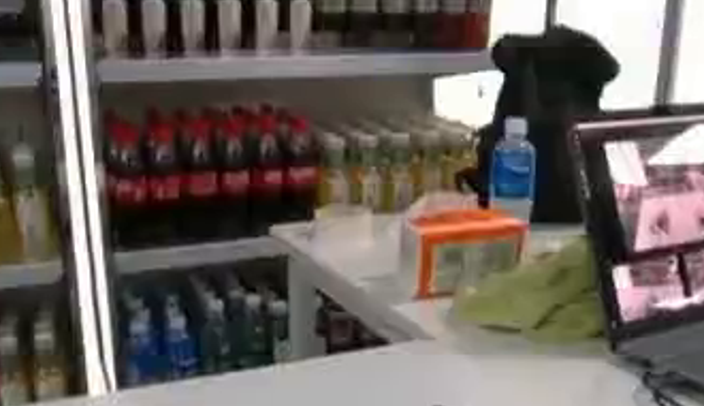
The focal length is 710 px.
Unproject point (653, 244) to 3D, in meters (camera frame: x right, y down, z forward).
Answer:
(0.320, 0.047, 0.789)

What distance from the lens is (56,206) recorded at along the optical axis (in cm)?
129.4

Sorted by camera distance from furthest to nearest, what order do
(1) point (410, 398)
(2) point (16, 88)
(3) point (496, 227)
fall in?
(2) point (16, 88) > (3) point (496, 227) > (1) point (410, 398)

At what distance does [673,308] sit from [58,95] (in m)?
0.947

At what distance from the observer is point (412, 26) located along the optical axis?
62.86 inches

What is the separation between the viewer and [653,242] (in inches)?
31.10

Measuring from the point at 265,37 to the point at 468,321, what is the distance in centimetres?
84.1

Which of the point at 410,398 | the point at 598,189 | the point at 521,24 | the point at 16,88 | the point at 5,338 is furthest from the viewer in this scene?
the point at 521,24

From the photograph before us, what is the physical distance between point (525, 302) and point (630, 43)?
81.52 inches

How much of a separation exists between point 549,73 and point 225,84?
0.746 m

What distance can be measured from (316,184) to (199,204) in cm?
25.4

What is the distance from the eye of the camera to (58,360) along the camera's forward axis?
132.4cm

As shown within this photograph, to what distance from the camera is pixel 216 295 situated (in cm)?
150.0

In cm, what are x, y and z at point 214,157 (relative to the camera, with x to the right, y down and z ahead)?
(-28.0, -9.1, 142.2)

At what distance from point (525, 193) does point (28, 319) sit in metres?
1.030

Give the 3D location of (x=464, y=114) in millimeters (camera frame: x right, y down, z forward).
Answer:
(280, -220, 1879)

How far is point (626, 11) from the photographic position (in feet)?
8.428

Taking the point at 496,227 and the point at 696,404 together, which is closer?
the point at 696,404

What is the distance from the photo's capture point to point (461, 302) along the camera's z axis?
2.695 ft

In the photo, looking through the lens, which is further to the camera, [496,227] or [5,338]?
[5,338]

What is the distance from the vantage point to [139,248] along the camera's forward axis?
1342mm

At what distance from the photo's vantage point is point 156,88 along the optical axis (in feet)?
5.388

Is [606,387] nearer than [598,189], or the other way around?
[606,387]
